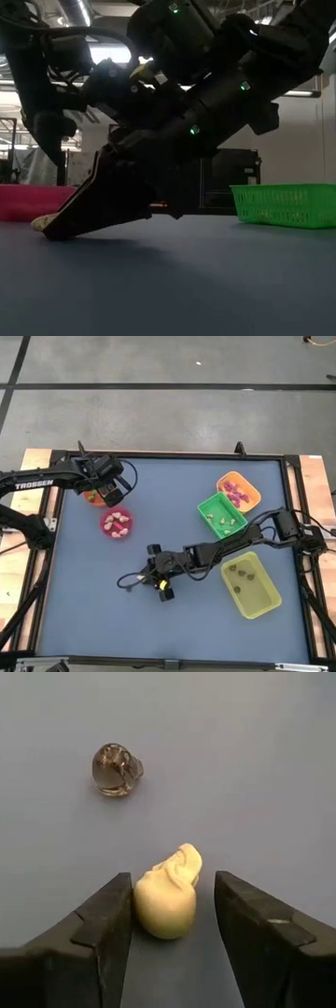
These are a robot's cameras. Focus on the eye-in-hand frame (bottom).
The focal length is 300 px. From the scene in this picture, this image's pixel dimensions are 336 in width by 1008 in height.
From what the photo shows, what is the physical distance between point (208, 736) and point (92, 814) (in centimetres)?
7.7

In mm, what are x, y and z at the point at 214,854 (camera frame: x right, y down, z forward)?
(18, 6, 124)

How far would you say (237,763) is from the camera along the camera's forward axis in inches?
6.07

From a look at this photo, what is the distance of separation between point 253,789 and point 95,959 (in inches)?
4.50

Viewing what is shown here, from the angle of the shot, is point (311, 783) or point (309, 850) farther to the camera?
point (311, 783)

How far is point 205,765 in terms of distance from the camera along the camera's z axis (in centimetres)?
14.9

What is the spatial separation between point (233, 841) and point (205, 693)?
0.101 m

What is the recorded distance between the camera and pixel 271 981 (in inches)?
2.82

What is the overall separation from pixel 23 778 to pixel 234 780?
0.313ft

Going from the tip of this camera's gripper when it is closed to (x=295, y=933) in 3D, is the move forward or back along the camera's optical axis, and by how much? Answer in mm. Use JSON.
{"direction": "back", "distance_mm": 43}

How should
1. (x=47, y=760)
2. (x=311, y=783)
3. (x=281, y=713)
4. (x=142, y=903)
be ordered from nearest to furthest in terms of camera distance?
(x=142, y=903)
(x=47, y=760)
(x=311, y=783)
(x=281, y=713)

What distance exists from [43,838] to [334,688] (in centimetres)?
21.0

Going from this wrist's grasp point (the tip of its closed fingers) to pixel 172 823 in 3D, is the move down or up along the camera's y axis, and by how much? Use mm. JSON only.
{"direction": "up", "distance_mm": 25}

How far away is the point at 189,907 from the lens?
0.097 m

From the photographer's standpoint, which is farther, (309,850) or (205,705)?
(205,705)

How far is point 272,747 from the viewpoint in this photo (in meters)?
0.165

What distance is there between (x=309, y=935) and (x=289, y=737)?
0.136 meters

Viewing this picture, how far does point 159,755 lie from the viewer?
5.77 inches

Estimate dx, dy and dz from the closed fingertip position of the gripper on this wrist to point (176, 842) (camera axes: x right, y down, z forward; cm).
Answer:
(0.2, -1.8, 1.4)

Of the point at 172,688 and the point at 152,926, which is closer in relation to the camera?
the point at 152,926

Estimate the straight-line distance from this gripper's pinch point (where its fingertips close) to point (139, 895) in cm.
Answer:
1.7

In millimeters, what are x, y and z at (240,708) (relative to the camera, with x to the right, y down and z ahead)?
(41, -75, 179)

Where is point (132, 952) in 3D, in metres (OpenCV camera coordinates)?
(-0.012, 0.037, 0.099)

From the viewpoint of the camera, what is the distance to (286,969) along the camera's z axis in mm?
66

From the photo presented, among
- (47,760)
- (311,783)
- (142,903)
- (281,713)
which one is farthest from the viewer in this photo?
(281,713)

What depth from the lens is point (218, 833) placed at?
13.0 centimetres

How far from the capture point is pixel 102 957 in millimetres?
62
